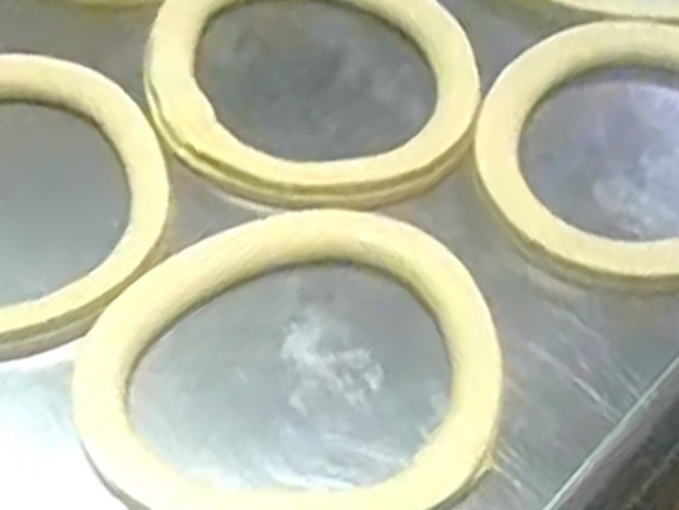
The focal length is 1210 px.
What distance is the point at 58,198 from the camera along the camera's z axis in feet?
1.894

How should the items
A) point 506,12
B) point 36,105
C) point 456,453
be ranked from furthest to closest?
1. point 506,12
2. point 36,105
3. point 456,453

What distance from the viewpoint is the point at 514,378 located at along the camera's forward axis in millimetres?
522

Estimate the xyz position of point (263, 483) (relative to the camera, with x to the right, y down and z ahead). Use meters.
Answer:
(-0.031, 0.093, 0.493)

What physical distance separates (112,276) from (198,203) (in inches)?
2.57

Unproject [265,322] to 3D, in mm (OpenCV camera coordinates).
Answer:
(-33, 31, 543)

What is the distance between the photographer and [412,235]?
0.549 meters

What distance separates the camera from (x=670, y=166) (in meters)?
0.606

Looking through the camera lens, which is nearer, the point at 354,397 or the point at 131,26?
the point at 354,397

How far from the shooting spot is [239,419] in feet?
1.682

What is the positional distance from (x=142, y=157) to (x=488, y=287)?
179mm

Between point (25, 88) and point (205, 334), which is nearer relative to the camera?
point (205, 334)

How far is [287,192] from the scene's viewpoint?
23.15 inches

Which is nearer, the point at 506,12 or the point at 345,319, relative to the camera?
the point at 345,319

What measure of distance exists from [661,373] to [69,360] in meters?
0.262

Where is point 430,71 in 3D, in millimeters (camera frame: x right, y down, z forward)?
(48, -95, 630)

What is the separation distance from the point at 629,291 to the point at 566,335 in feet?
0.131

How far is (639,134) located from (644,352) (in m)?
0.132

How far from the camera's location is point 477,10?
0.734 m

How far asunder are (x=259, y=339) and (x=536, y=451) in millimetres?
131

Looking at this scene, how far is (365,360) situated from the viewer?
53.1cm

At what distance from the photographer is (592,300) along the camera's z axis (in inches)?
21.46

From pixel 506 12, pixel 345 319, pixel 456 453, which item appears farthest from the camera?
pixel 506 12
